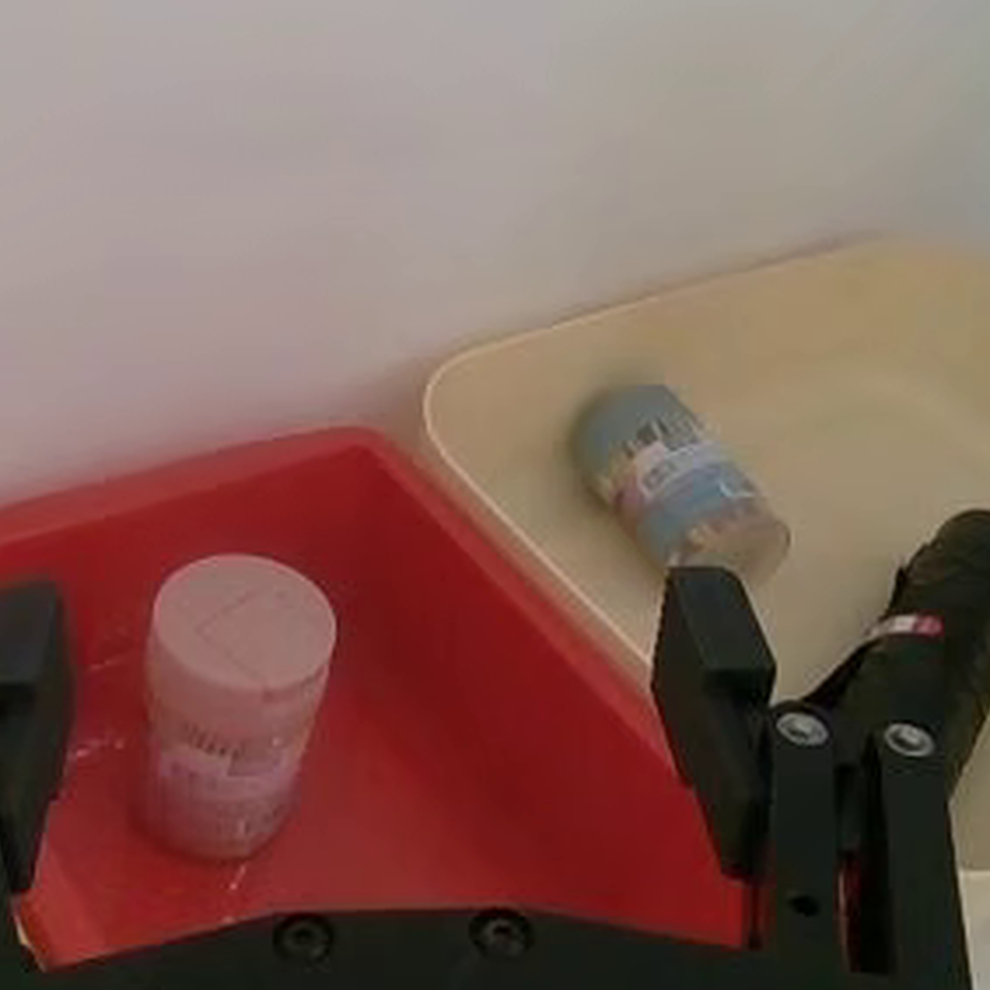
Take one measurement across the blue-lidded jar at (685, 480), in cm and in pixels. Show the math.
Real span ≈ 5.0 cm
Edge pixels: (631, 529), (723, 448)
Span in pixels = √((723 - 631)² + (529 - 448)²) = 123 px
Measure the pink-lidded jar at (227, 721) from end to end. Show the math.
Real span ≈ 9.1 cm
Edge pixels: (206, 854), (255, 557)
Span in pixels = √((255 - 206)² + (854 - 557)²) = 301 px
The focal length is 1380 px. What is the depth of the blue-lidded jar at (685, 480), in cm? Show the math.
Depth = focal length × real span / span in pixels = 1380 × 5.0 / 123 = 56.1 cm
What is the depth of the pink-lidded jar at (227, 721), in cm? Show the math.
Depth = focal length × real span / span in pixels = 1380 × 9.1 / 301 = 41.7 cm
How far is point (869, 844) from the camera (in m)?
0.14
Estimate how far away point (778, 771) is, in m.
0.15
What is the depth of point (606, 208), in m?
0.54
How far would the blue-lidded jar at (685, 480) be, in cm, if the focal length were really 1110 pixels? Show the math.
Depth = focal length × real span / span in pixels = 1110 × 5.0 / 123 = 45.1 cm
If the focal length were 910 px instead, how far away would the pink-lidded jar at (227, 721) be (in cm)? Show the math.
Depth = focal length × real span / span in pixels = 910 × 9.1 / 301 = 27.5 cm
